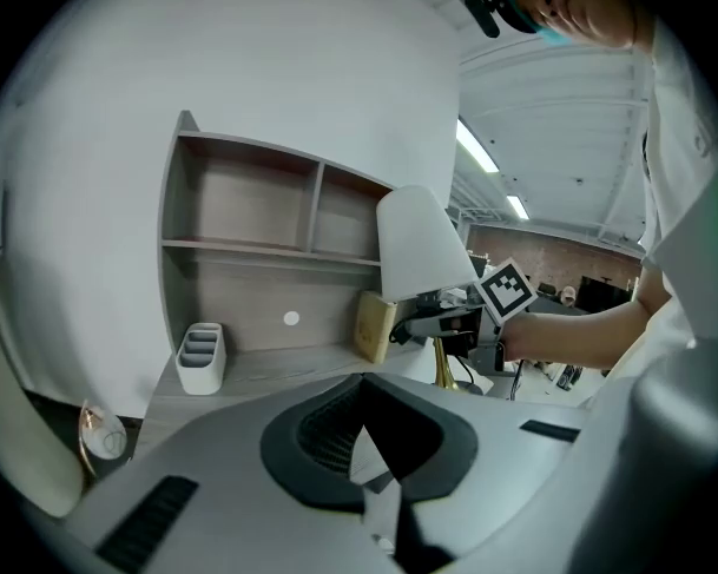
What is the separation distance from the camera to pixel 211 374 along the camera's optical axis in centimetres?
31.0

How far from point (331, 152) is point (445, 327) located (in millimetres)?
545

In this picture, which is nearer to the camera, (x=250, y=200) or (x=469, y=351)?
(x=469, y=351)

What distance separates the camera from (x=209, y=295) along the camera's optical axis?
1.313ft

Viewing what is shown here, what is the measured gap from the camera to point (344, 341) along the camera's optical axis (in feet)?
2.267

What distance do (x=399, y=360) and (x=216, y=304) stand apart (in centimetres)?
63.9

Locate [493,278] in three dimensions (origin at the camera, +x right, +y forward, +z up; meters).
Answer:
(0.176, 0.202, 0.011)

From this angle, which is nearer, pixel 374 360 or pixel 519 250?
pixel 374 360

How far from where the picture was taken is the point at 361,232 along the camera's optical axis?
0.592 meters

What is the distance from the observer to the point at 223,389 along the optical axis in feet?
1.100

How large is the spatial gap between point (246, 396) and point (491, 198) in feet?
17.615

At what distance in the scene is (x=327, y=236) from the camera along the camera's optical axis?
53.5 cm

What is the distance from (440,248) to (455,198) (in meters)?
5.190

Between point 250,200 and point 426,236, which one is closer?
point 426,236

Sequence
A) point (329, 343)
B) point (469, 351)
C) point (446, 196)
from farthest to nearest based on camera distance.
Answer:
point (446, 196)
point (329, 343)
point (469, 351)

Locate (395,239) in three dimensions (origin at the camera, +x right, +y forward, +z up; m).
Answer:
(0.058, 0.276, 0.076)

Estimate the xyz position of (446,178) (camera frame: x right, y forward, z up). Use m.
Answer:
(0.423, 0.739, 0.528)

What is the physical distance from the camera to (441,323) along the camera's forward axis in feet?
0.811

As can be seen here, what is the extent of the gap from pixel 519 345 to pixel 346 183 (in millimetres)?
536

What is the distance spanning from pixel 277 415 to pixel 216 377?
0.435 m

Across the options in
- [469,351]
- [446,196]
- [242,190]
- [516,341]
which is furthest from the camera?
[446,196]

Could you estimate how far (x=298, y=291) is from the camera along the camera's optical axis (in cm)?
53.8

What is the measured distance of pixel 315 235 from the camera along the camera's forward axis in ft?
1.684
